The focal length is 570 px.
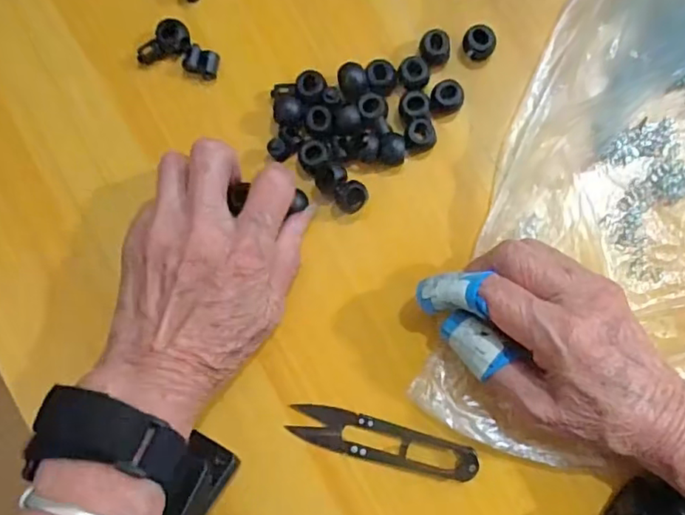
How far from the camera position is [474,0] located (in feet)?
1.087

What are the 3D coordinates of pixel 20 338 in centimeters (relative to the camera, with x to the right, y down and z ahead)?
(-18.0, 4.7, 34.1)

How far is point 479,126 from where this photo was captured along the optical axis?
321 millimetres

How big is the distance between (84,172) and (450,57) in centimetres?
21.4

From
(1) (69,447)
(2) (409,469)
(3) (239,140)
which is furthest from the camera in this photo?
(3) (239,140)

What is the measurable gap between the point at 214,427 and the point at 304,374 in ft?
0.193

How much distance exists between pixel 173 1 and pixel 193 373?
21.6 centimetres

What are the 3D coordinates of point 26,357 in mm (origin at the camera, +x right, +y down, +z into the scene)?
(-177, 58, 340)

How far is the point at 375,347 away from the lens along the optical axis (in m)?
0.311

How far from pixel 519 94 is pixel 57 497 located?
0.964 ft

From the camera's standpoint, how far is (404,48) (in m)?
0.333

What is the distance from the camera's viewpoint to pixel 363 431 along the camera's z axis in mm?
302

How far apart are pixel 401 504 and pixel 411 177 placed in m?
0.179

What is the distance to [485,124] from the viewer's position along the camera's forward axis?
32.0 cm

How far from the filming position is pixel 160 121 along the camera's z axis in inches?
13.66

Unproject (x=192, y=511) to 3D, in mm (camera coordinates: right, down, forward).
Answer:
(-69, 118, 263)

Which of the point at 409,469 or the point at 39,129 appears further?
the point at 39,129

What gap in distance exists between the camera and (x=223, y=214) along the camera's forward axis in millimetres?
287

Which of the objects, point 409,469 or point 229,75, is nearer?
point 409,469

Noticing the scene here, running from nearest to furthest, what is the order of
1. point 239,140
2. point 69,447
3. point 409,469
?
point 69,447 → point 409,469 → point 239,140

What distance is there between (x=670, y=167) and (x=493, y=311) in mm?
139

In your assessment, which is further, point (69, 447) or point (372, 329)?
point (372, 329)

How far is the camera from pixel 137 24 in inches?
13.97
